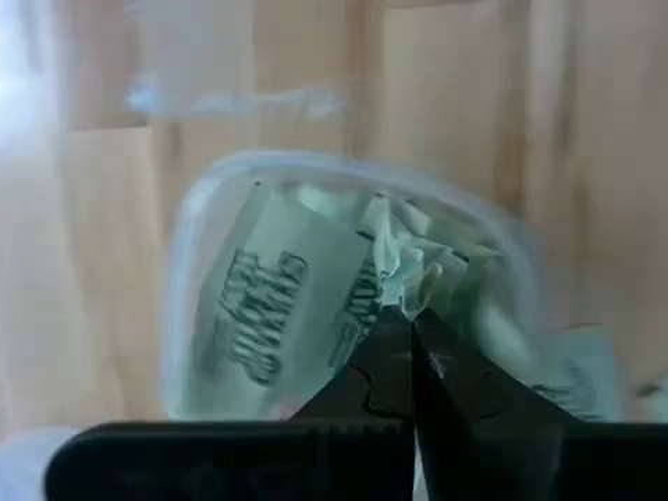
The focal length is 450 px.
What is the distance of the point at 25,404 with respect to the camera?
217mm

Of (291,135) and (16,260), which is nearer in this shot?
(291,135)

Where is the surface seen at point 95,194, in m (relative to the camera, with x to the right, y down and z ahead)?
(-0.093, -0.022, 0.184)

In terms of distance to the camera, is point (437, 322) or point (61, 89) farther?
point (61, 89)

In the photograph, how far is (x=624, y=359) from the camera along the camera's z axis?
13.4cm

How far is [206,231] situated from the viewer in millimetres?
171

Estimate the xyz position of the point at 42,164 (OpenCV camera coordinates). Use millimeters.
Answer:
(-116, -34, 189)

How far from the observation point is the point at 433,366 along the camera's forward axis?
7.7cm

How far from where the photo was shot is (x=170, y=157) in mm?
171

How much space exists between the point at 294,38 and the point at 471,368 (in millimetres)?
123

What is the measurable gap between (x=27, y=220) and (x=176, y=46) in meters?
0.099

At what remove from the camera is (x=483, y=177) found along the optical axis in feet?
0.454

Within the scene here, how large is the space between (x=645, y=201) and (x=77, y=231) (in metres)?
0.206

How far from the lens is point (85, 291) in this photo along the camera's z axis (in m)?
0.195

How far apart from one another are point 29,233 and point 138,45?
0.093 meters

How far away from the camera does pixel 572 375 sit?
0.454 ft

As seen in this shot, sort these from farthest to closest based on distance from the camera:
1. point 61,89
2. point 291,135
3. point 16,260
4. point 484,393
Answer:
point 16,260 > point 61,89 > point 291,135 > point 484,393

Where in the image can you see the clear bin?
[203, 280]
